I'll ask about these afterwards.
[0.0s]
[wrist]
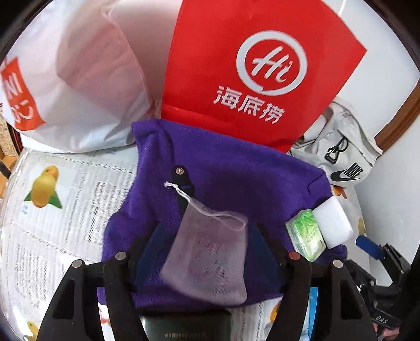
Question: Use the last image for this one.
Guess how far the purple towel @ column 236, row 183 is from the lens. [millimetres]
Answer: 227

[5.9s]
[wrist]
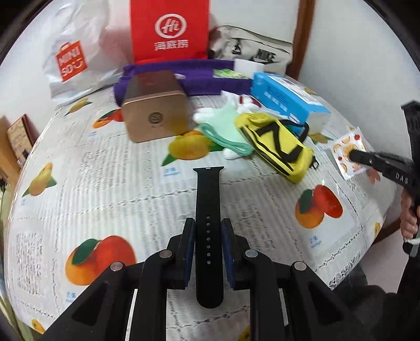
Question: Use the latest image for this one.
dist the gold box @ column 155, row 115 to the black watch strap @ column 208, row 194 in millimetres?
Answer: 117

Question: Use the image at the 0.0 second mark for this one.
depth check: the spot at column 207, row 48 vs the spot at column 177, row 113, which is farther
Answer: spot at column 177, row 113

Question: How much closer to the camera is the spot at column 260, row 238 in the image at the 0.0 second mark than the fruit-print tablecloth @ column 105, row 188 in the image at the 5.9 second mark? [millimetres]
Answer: 58

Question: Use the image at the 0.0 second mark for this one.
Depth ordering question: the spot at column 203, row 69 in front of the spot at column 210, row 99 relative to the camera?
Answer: Yes.

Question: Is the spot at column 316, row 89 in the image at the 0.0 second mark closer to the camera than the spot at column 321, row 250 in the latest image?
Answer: No.

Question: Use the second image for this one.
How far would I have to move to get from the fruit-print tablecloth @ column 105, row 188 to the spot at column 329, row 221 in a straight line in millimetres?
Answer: 260

